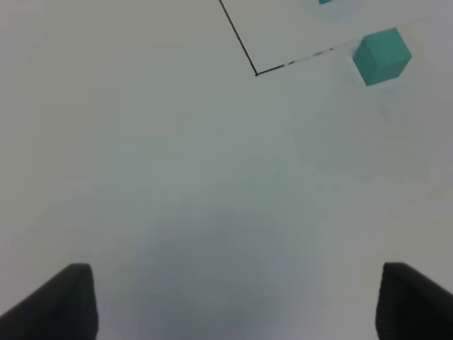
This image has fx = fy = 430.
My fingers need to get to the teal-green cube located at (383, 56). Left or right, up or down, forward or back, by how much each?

right by 16.3 cm / up by 0.8 cm / forward by 37.4 cm

